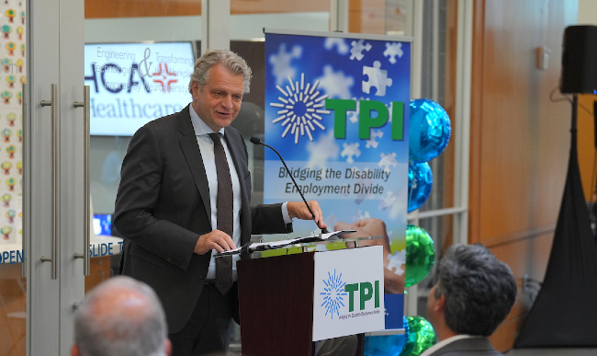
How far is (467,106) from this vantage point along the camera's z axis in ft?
34.0

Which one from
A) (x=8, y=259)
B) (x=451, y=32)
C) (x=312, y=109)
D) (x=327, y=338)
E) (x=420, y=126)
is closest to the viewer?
(x=327, y=338)

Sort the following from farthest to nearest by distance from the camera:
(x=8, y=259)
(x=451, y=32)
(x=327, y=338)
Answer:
(x=451, y=32), (x=8, y=259), (x=327, y=338)

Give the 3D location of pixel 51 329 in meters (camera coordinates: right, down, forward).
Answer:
(-0.95, 0.59, 5.09)

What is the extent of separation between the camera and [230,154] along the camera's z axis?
4.50m

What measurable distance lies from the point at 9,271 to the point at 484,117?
617 cm

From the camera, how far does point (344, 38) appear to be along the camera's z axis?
6562mm

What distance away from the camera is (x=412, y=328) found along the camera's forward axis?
25.9ft

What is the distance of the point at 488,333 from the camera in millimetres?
4047

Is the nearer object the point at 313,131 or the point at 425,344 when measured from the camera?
the point at 313,131

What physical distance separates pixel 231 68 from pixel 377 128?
251 centimetres

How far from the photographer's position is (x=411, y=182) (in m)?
7.69

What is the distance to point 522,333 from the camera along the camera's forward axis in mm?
10820

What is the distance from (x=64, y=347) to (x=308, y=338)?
1883 millimetres

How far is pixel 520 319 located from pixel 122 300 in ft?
34.4

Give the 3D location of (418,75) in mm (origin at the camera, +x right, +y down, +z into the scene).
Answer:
(848, -722, 9328)

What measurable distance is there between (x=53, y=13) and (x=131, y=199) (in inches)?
52.6

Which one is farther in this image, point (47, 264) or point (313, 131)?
point (313, 131)

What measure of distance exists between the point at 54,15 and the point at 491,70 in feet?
20.1

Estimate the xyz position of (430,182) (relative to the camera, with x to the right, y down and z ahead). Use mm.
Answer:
(785, 27, 7852)

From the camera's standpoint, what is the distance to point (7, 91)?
484cm

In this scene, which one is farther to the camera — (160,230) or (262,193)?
(262,193)

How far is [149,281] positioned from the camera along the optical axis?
4137 millimetres
